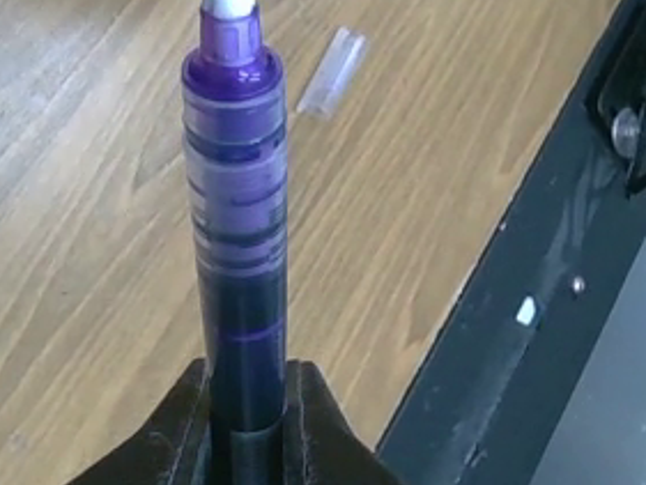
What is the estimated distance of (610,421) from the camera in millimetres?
581

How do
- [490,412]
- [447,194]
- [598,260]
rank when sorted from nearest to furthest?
[447,194] < [490,412] < [598,260]

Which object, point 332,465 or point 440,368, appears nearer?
point 332,465

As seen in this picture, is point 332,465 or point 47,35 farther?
point 47,35

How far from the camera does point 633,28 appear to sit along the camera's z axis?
550 millimetres

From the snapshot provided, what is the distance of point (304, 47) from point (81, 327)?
0.497ft

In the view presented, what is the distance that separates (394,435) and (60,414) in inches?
7.18

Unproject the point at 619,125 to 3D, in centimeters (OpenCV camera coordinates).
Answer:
(17.6, -7.0, 54.4)

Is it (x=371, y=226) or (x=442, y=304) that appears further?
(x=442, y=304)

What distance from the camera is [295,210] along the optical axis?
38.9 centimetres

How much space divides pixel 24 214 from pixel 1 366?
0.053 metres

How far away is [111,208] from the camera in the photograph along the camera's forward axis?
0.330m

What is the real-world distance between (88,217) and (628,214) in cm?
36.9

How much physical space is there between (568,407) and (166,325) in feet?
0.971

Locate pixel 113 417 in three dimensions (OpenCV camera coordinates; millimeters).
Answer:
(-80, 66, 338)

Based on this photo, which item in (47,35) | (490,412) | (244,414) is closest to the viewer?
(244,414)

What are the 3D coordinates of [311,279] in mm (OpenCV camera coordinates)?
(-5, 16, 399)

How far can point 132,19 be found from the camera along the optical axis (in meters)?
0.329

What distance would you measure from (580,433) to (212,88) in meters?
0.521

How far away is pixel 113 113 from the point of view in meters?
0.327

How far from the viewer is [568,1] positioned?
50.9 cm

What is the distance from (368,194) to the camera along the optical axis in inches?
16.49

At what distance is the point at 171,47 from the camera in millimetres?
341
